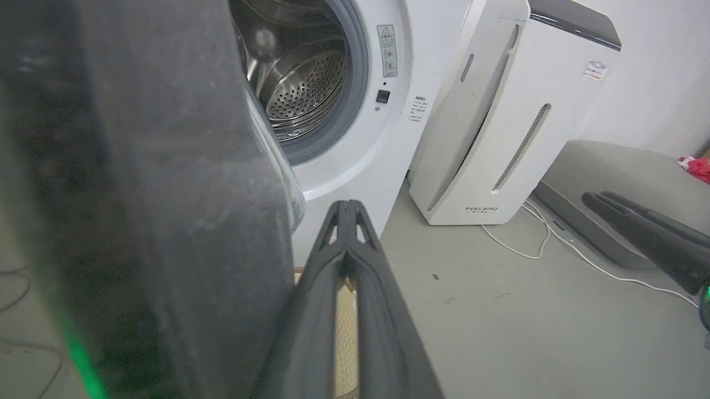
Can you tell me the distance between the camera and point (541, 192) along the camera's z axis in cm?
133.4

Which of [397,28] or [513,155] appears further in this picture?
[513,155]

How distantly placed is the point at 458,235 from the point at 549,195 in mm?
655

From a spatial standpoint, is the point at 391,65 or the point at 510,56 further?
the point at 510,56

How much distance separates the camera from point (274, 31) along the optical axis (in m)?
0.701

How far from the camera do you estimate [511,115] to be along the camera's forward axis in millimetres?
743

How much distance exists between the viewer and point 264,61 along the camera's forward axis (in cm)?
74.3

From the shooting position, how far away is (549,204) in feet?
4.249

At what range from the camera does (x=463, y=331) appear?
26.93 inches

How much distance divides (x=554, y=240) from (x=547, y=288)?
33.4 centimetres

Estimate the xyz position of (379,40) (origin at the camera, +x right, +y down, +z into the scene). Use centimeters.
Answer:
(4.4, -24.2, 43.0)

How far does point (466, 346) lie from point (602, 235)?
0.890 meters

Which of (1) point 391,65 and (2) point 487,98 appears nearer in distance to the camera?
(1) point 391,65

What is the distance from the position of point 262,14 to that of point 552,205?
4.721ft

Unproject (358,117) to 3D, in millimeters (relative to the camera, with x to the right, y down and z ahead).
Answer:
(13, -139, 505)

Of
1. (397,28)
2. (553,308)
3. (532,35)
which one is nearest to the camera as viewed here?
(397,28)

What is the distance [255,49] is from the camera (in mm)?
720

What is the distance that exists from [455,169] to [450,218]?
0.667ft

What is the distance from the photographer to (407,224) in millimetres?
987

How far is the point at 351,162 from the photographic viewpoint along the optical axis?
556 mm

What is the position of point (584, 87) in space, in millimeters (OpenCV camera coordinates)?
(656, -295, 730)

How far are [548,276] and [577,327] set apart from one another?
0.610 feet

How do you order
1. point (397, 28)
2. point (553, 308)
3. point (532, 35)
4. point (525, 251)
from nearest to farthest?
point (397, 28) → point (532, 35) → point (553, 308) → point (525, 251)
